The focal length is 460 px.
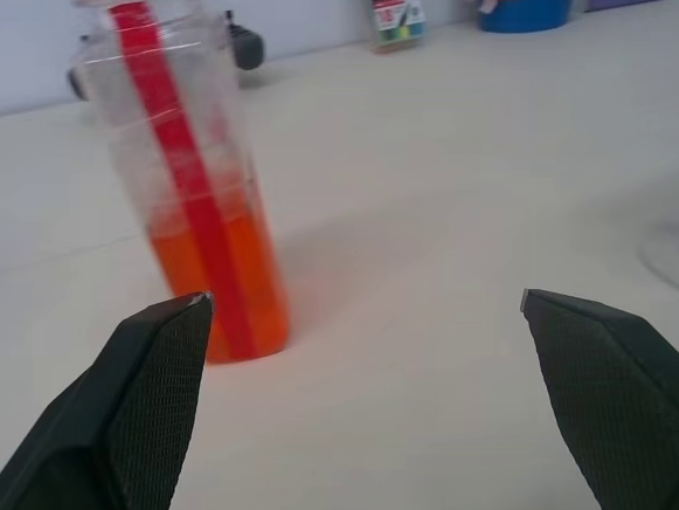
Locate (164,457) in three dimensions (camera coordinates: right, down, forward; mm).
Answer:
(-28, 32, 71)

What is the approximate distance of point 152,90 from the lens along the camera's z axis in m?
0.149

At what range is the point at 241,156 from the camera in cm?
17.3

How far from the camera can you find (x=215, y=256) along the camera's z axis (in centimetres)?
17.9

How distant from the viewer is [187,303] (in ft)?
0.302

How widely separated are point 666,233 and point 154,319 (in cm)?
25.6

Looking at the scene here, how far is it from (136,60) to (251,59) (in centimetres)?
39.7

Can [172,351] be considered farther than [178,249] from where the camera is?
No

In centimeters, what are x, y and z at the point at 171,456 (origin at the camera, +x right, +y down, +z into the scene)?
(-2.8, 3.3, 7.4)

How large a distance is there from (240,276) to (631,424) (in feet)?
0.477

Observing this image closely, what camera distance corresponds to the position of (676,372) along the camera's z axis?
0.213ft

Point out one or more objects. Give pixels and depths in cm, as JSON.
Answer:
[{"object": "bottle", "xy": [186, 181], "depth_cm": 16.5}]

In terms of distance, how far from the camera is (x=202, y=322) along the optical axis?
97 millimetres

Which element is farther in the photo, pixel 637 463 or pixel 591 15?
pixel 591 15

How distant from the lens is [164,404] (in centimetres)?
7.2

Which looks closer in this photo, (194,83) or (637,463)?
(637,463)

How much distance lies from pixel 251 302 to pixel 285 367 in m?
0.032

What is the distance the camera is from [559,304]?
90mm
